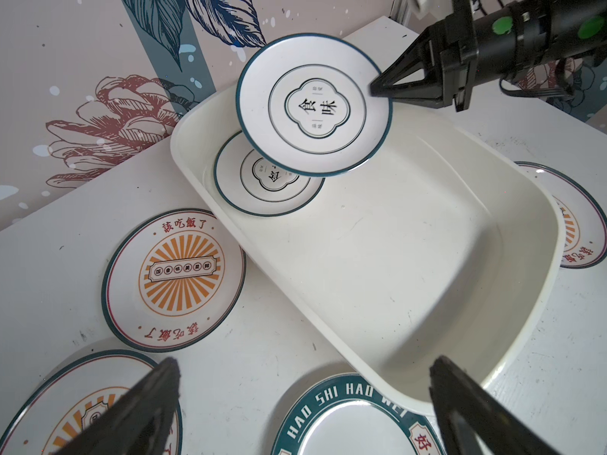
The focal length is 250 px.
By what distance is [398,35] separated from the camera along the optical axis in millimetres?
634

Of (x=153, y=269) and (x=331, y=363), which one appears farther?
(x=153, y=269)

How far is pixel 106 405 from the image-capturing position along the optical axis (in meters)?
0.28

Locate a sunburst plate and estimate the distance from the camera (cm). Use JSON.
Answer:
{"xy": [174, 280], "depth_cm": 34.5}

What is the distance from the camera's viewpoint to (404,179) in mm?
426

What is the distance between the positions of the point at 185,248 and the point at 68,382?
18.2 cm

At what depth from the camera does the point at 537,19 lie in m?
0.22

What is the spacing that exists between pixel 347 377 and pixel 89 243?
0.39 m

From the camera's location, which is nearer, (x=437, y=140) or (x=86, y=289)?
(x=86, y=289)

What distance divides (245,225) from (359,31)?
57.2cm

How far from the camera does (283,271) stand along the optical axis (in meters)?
0.35

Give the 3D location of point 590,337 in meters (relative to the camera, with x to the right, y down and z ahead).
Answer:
(0.368, 0.132, 0.331)

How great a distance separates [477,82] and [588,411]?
36.7cm

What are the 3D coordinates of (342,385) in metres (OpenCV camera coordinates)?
(0.043, 0.165, 0.290)

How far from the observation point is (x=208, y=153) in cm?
40.7

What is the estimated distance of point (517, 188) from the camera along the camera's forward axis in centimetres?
33.9

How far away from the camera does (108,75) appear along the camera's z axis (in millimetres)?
363

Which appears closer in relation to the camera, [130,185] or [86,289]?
[86,289]
